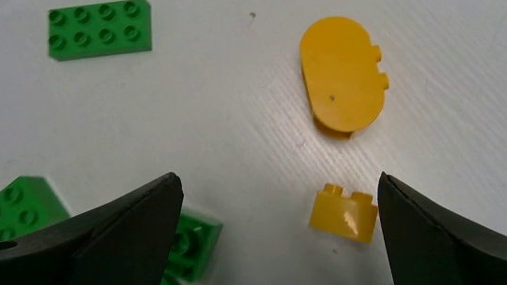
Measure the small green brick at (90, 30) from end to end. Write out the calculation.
True size ≈ 6.3 cm
Opposite edges: (49, 35), (151, 23)
Apparent size = √((151 − 49)² + (35 − 23)²) = 103 px
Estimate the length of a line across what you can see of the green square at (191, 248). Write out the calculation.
True size ≈ 3.4 cm
Opposite edges: (182, 278), (202, 217)
Apparent size = √((202 − 182)² + (278 − 217)²) = 64 px
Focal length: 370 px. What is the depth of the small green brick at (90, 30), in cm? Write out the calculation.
Distance from the camera = focal length × true size ÷ apparent size = 370 × 6.3 ÷ 103 = 22.6 cm
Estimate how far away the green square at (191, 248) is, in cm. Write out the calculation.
Distance from the camera = focal length × true size ÷ apparent size = 370 × 3.4 ÷ 64 = 19.7 cm
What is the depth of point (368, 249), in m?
0.209
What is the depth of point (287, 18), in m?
0.231
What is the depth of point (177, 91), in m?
0.228
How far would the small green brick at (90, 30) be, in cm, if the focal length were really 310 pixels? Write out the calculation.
Distance from the camera = focal length × true size ÷ apparent size = 310 × 6.3 ÷ 103 = 19.0 cm
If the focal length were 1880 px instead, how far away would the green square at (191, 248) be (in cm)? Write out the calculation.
Distance from the camera = focal length × true size ÷ apparent size = 1880 × 3.4 ÷ 64 = 99.9 cm
